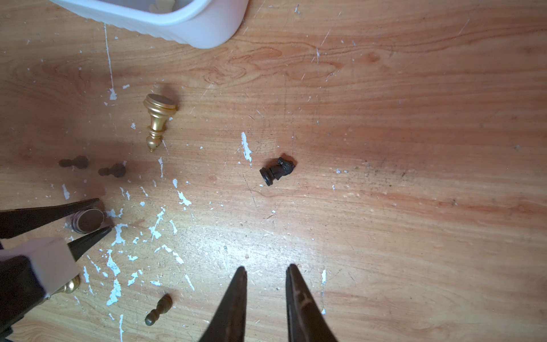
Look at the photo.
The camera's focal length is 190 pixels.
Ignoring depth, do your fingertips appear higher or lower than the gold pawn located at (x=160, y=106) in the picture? lower
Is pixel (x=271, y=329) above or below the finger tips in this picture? below
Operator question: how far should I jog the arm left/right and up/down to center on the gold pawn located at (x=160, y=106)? left by 10.5 centimetres / up by 5.4 centimetres
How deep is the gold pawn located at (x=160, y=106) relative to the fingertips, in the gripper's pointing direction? about 12.8 centimetres
